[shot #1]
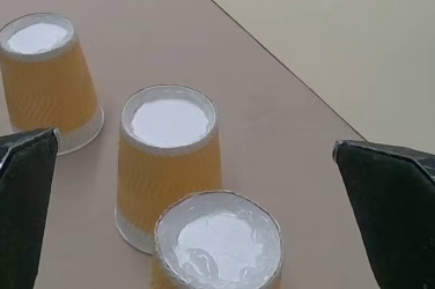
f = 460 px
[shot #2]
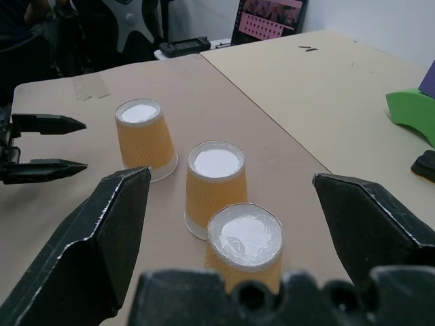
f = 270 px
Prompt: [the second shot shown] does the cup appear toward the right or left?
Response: left

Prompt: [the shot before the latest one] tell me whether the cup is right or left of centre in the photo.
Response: left

